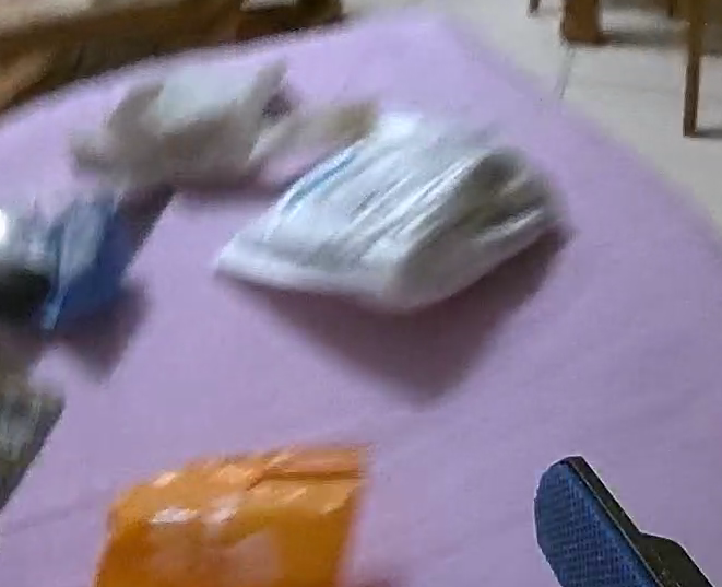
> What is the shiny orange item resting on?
The shiny orange item is resting on the pinkish-purple surface.
> How much distance lies between the spot at pixel 425,332 and the white plastic bag seen at 397,210, point to point? (in centimetres)
Around 4.0 centimeters.
> What is the distance between the camera and the spot at pixel 67,409? (in centimetres)
Estimated at 20.5 centimeters.
> Estimate how far from the lens the white plastic bag seen at 397,210 is. (in centimetres)
Roughly 21.0 centimeters.
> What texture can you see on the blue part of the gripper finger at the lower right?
The blue part has a fine, bumpy, grid-like texture.
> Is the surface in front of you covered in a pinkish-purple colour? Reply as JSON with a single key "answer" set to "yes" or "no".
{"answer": "yes"}
> what is distance of the spot at pixel 586,524 to the camera
(in centimetres)
Close to 9.3 centimeters.
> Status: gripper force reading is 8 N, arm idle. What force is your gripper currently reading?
The gripper force reading is 8 N.
